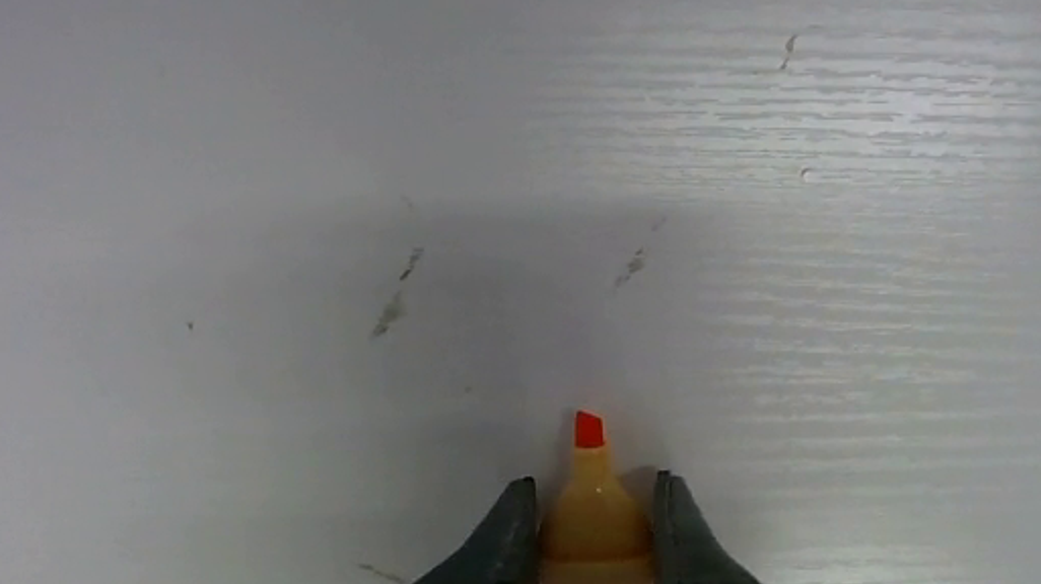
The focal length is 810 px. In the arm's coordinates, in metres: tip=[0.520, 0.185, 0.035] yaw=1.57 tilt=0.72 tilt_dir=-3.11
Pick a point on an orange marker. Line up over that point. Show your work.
Orange marker: at (597, 546)
Going straight down, the gripper lands at: (602, 494)
Error right in the picture ≈ -0.001 m
Error up in the picture ≈ -0.008 m
Picture right, in the arm's axes = (cos(yaw), sin(yaw)) = (cos(1.57), sin(1.57)) = (0.001, 1.000)
Picture up, in the arm's axes = (-sin(yaw), cos(yaw)) = (-1.000, 0.001)
Move = error right · picture right + error up · picture up = -0.001 · (0.001, 1.000) + (-0.008) · (-1.000, 0.001) = (0.008, -0.001) m
Goal = tip + move = (0.520, 0.185) + (0.008, -0.001) = (0.528, 0.184) m
Length of the move = √(0.008² + (-0.001)²) = 0.008 m
Already lined up (within 0.02 m)? 0.008 < 0.02, so yes
